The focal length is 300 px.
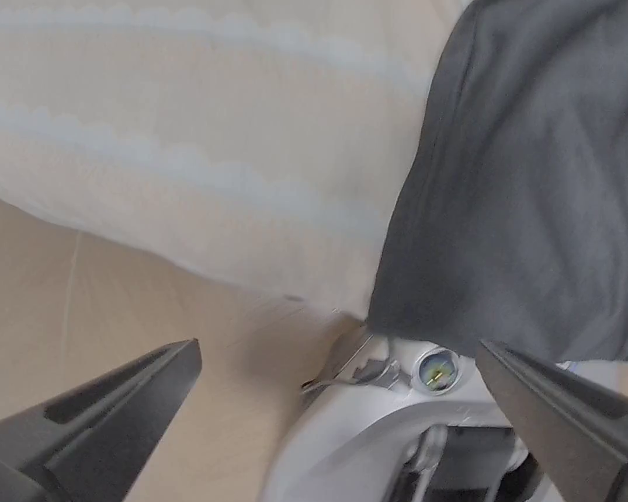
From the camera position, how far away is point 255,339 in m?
0.614

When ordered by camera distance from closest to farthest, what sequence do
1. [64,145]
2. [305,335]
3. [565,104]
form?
[565,104] < [64,145] < [305,335]

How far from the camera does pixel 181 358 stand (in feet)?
0.305

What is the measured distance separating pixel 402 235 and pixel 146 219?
13.3cm

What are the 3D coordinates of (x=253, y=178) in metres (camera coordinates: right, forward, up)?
(-0.029, 0.140, 0.034)

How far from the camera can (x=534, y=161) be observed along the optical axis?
0.120 metres

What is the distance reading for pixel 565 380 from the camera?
0.057 metres

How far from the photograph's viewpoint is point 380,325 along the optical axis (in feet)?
0.515

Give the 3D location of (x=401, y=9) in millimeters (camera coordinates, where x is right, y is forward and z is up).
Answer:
(46, 126, 128)

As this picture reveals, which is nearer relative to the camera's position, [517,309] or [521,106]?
[521,106]

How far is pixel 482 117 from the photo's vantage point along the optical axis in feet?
0.390

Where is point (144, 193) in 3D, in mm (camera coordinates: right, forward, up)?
(-91, 149, 28)

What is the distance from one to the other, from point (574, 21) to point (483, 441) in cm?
50.5

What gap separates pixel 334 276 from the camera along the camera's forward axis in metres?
0.152

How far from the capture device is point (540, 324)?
0.454 feet

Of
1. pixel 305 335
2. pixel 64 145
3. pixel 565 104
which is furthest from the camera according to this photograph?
pixel 305 335

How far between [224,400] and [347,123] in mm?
656

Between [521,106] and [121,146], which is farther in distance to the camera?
[121,146]

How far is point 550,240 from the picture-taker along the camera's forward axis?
0.414 feet

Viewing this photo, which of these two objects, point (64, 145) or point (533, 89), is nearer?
point (533, 89)

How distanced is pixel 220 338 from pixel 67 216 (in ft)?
1.634

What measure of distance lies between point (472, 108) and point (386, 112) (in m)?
0.041

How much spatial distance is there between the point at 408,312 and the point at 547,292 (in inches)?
2.97
